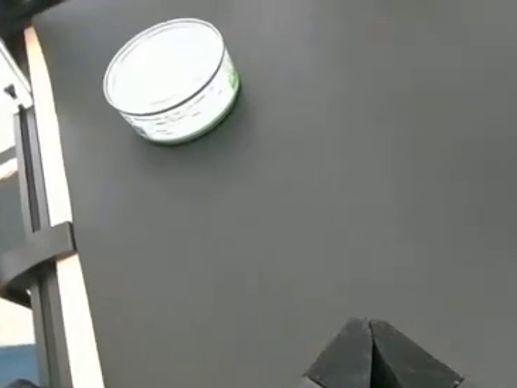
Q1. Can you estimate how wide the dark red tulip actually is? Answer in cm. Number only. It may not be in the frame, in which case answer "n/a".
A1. n/a

Q2. Hey, how wide's the tin? Answer in cm. Number only. It may not be in the frame, in which case answer "n/a".
A2. 8.2

